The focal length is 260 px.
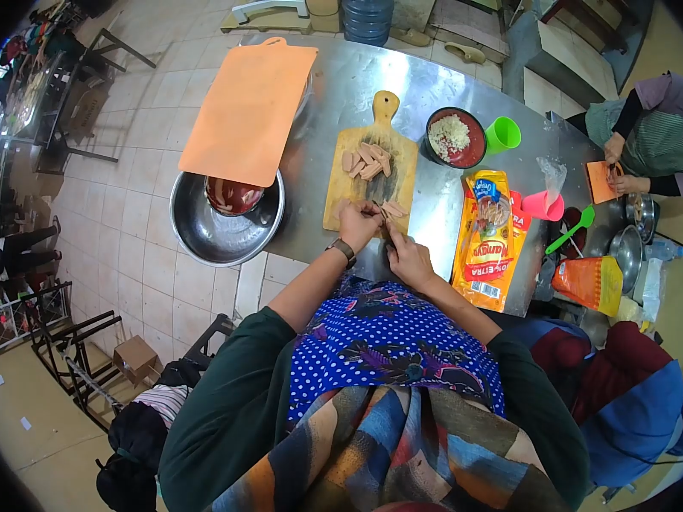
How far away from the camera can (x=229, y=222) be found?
0.574 metres

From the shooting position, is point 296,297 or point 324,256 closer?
point 296,297

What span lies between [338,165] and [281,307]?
0.336 meters

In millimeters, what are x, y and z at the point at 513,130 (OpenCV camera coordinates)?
(390, -287, 450)

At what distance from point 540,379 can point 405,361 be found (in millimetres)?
237

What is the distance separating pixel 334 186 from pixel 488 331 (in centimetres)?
42.3

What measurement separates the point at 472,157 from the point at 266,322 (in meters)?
0.547

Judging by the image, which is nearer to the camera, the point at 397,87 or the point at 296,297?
the point at 296,297

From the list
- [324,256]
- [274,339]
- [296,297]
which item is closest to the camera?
[274,339]

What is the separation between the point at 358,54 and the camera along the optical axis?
1.739ft

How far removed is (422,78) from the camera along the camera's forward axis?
53.5 centimetres

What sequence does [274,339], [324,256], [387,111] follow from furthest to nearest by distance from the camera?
[387,111] > [324,256] > [274,339]

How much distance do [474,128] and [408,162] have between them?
184 mm

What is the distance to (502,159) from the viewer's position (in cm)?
54.4

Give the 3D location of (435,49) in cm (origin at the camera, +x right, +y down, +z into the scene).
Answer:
(57.7, -129.1, 117.5)

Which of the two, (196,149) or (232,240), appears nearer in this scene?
(196,149)

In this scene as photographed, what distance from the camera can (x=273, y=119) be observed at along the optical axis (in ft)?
1.584

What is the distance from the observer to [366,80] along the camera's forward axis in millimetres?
544

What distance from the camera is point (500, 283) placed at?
56.7cm

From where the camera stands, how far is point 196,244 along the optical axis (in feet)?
1.715

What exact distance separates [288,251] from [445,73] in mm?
621

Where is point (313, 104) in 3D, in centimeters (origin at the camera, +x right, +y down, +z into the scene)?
(-7.2, -37.2, 56.6)

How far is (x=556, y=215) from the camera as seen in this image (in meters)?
0.456
